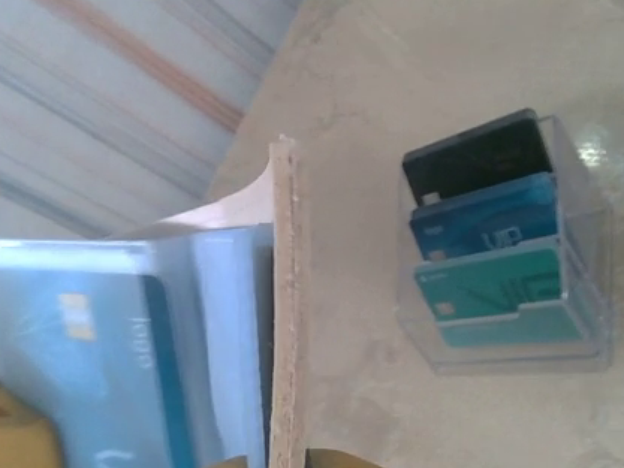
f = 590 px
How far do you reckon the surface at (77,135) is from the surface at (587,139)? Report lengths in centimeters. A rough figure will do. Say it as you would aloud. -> fifty-eight centimetres
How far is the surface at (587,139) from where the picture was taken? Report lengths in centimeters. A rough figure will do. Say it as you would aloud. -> thirty-seven centimetres
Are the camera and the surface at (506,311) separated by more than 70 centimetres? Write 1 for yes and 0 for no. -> 0
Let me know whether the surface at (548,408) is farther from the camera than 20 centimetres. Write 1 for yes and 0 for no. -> 1
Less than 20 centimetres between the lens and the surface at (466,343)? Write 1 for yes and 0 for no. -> 0
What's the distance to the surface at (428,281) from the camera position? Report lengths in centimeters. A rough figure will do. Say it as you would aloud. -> thirty-five centimetres
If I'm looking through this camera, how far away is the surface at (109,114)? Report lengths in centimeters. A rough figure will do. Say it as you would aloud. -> seventy-four centimetres
